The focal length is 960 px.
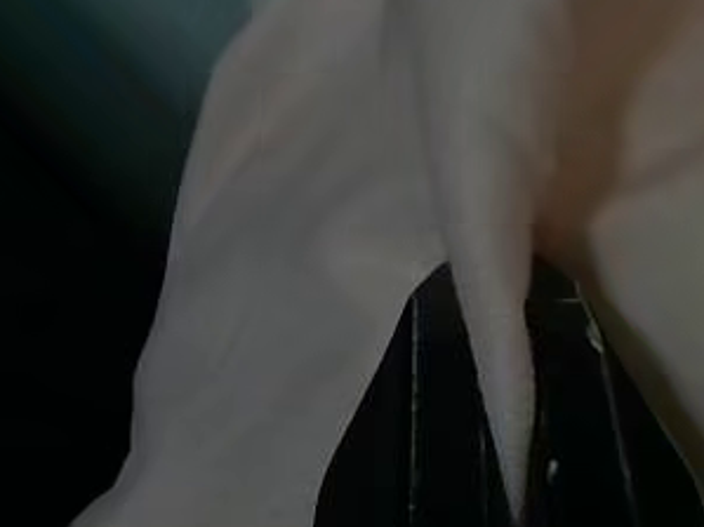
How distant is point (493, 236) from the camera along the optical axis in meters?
0.084

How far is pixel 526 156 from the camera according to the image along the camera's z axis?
0.089 m

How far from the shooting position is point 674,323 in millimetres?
88

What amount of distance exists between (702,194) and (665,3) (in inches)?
1.00

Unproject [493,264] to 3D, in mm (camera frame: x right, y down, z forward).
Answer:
(12, 0, 83)

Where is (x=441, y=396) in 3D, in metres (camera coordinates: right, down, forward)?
(0.007, 0.010, 0.077)

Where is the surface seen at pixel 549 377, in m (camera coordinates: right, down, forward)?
(0.016, 0.009, 0.077)

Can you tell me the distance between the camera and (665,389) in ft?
0.280

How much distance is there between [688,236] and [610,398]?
1.07 inches

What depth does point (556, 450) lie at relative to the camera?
0.238 feet

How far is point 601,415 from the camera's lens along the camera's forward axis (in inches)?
2.90

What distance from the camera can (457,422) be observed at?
0.075m

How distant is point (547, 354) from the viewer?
0.255ft

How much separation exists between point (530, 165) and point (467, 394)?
24mm

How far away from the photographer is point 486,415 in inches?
2.99
